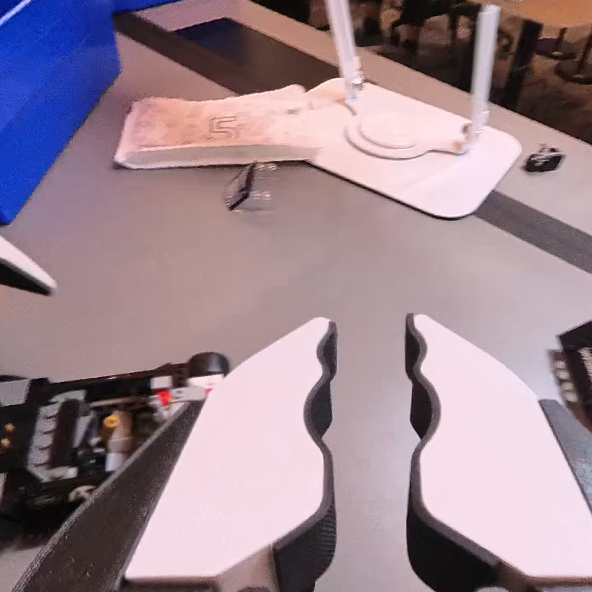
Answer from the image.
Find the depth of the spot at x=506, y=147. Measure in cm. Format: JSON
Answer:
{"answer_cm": 44.3}
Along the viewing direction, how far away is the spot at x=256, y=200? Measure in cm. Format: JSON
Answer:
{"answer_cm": 39.4}
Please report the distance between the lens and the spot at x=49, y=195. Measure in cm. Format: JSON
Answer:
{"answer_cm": 40.2}
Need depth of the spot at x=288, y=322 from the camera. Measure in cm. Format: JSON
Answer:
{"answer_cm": 30.2}
